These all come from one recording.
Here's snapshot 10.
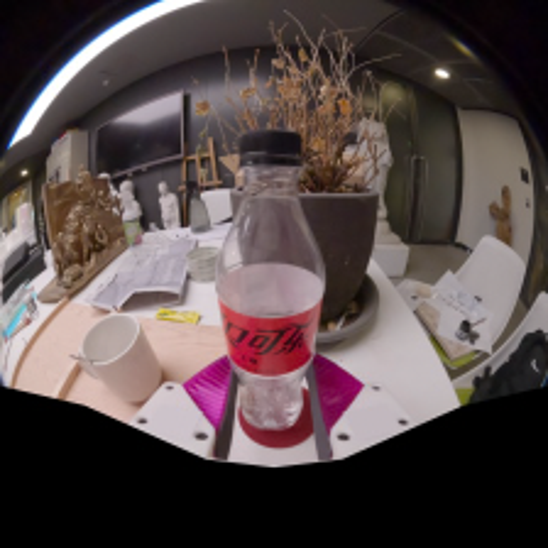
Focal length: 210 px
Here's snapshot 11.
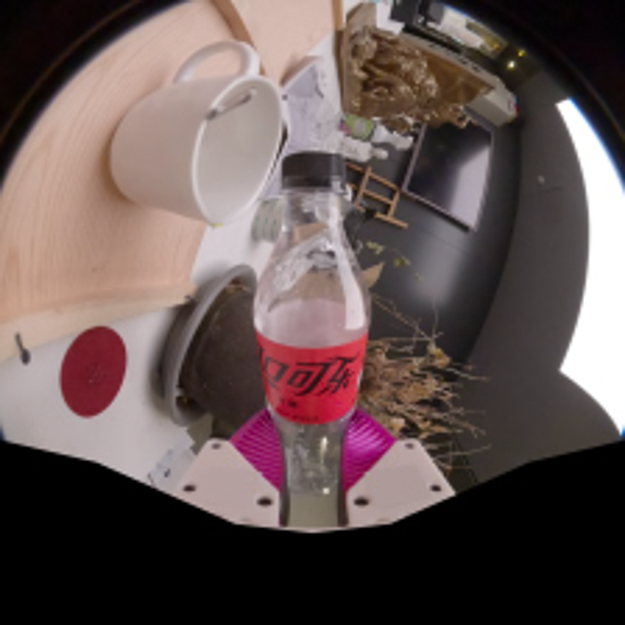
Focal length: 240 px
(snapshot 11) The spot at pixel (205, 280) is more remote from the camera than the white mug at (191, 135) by 0.24 m.
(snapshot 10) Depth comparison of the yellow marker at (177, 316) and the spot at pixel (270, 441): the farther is the yellow marker at (177, 316).
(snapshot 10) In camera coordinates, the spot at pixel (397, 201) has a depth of 2.46 m.
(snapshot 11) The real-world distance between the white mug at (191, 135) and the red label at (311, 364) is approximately 0.10 m.
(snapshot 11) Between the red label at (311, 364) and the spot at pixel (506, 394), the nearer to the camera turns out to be the red label at (311, 364).
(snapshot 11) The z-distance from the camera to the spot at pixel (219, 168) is 0.15 m.
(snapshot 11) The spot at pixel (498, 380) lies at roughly 1.81 m from the camera.
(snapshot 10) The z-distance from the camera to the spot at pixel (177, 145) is 1.87 m.
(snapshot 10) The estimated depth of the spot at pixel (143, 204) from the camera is 2.25 m.
